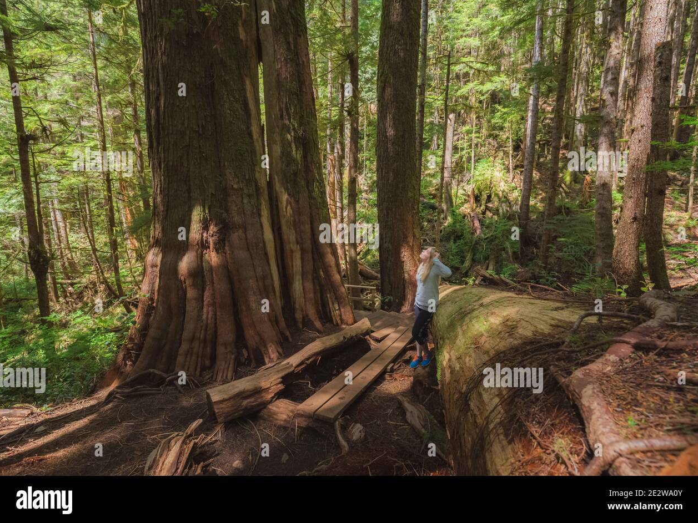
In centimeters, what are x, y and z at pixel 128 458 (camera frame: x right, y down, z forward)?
(-232, 208, 341)

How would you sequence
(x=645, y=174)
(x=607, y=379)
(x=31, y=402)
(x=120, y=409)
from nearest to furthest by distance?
(x=607, y=379) → (x=120, y=409) → (x=31, y=402) → (x=645, y=174)

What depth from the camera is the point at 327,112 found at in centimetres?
1341

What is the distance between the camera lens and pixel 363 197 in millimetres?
21495

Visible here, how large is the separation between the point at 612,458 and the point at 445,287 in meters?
6.42

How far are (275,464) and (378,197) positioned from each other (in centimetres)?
643

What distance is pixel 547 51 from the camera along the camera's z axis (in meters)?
20.6

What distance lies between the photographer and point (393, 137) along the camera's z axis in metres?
7.88

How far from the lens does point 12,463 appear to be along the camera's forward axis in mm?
3421

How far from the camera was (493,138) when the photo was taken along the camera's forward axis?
23.7 metres

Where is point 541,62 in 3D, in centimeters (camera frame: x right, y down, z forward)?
(654, -677, 1092)

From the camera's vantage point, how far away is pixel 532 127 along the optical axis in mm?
13079

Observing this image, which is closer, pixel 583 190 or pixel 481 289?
pixel 481 289

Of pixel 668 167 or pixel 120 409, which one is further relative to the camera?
pixel 668 167

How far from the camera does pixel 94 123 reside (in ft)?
53.2

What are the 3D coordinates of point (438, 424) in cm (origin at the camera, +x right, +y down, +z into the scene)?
(111, 202, 402)

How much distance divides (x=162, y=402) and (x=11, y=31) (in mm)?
9687

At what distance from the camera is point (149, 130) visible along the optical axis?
5090 mm

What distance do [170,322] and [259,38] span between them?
16.6ft

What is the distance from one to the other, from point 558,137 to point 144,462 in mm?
13307

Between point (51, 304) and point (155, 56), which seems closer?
point (155, 56)

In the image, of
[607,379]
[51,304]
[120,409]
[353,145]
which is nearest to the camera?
[607,379]
